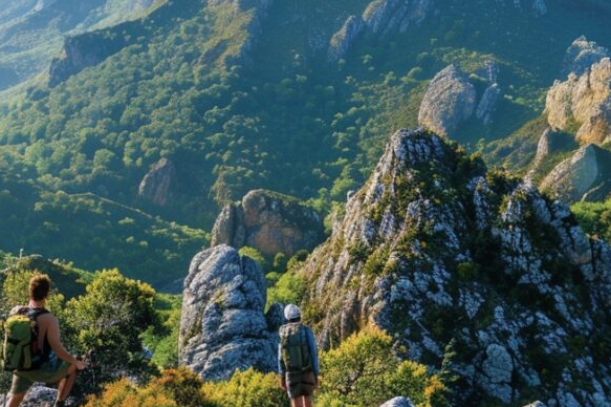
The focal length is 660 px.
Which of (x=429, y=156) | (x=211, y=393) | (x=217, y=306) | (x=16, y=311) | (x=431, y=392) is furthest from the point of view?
(x=429, y=156)

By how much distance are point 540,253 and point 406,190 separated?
10398mm

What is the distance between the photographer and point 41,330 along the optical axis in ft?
52.0

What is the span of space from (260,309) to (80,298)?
1836 cm

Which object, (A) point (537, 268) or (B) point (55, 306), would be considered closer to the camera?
(B) point (55, 306)

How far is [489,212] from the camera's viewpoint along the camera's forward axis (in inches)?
1846

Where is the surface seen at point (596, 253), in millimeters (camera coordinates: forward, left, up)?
(44449, -19157, -3314)

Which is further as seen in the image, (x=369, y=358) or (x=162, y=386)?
(x=369, y=358)

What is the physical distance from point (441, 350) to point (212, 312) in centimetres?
1395

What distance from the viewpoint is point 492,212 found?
4680 cm

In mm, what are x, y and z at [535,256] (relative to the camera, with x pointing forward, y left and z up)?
(43444, -14783, -3451)

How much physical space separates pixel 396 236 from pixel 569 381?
48.3 feet

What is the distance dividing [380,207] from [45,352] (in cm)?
3587

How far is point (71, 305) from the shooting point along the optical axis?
2390cm

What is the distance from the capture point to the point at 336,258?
172ft

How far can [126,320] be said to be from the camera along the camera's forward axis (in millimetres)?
23200

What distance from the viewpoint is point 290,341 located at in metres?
17.7

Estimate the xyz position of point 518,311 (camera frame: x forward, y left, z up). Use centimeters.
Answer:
(4149, -1308, -666)

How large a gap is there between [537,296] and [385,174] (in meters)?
15.0

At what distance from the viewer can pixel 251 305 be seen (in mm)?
40807

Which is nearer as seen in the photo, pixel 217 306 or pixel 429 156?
pixel 217 306

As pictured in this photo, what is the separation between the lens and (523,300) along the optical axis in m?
42.1

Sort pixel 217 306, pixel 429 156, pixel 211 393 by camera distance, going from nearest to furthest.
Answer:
pixel 211 393
pixel 217 306
pixel 429 156
